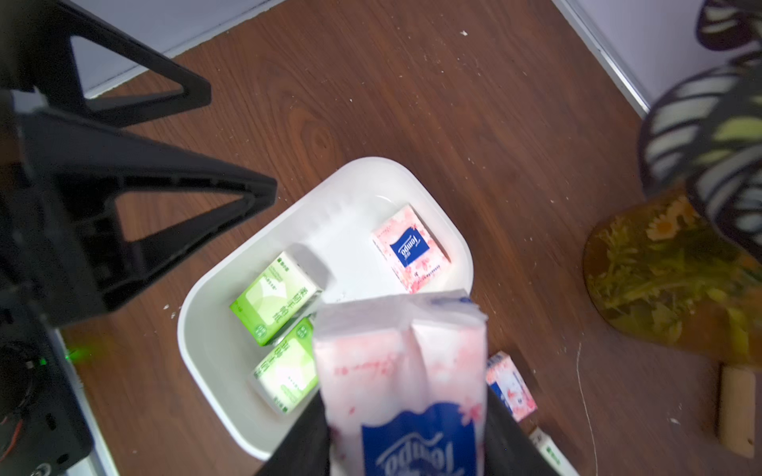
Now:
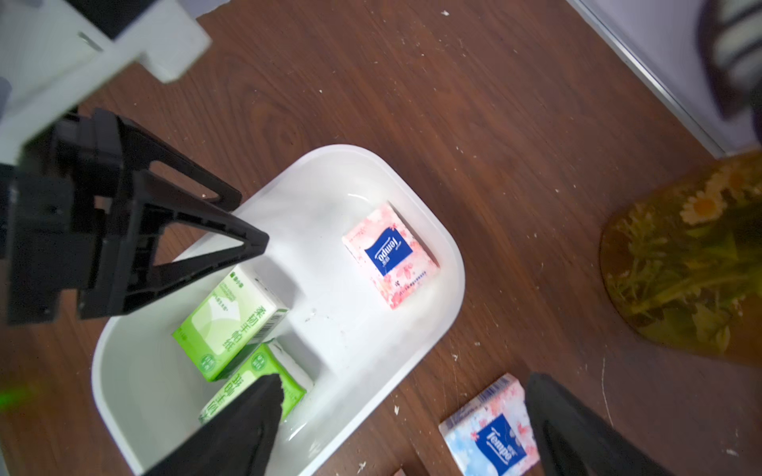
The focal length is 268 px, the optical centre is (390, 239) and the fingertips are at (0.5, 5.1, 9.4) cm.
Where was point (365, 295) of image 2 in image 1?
[387, 282]
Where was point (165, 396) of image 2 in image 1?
[227, 355]
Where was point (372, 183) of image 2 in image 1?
[396, 187]
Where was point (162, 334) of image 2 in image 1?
[221, 306]
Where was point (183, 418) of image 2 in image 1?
[241, 373]
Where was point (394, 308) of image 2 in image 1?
[412, 294]
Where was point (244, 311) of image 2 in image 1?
[290, 291]
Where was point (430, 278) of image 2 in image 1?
[443, 271]
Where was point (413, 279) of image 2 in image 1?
[429, 271]
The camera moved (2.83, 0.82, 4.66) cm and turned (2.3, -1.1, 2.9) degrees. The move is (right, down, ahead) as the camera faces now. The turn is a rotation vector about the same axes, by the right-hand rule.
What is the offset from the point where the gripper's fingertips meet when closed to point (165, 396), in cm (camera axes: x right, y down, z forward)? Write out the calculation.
In image 1: (227, 355)
Lens distortion: small
Without the rotation = (227, 355) rotated by (-2.3, 1.1, -2.9) degrees = (237, 375)
Parallax in x = 237 - 165 = 72 px
Pixels from centre = 237 - 390 = -153 px
Depth = (focal length * move right - pixels from centre * move ahead) / parallax = (268 * 2.83 - (-153) * 4.66) / 72 = (758.44 - (-712.98)) / 72 = 1471.42 / 72 = 20.4 cm
Right of the camera: about -17.3 cm
Down from the camera: about 11.2 cm
Offset = (right, down, depth) - fingertips = (-17.3, 11.2, 20.4) - (0.5, 5.1, 9.4) = (-17.8, 6.1, 11.0) cm
Between the fingers? no
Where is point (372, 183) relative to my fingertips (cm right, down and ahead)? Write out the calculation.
In image 1: (396, 187)
Lens distortion: small
Without the rotation = (396, 187) rotated by (-2.3, 1.1, -2.9) degrees = (399, 198)
Parallax in x = 399 - 372 = 27 px
Pixels from centre = 399 - 390 = 9 px
Depth = (focal length * move right - pixels from centre * move ahead) / parallax = (268 * 2.83 - 9 * 4.66) / 27 = (758.44 - 41.94) / 27 = 716.5 / 27 = 26.5 cm
Right of the camera: about -1.8 cm
Down from the camera: about -5.2 cm
Offset = (right, down, depth) - fingertips = (-1.8, -5.2, 26.5) - (0.5, 5.1, 9.4) = (-2.3, -10.3, 17.1) cm
Between the fingers? no
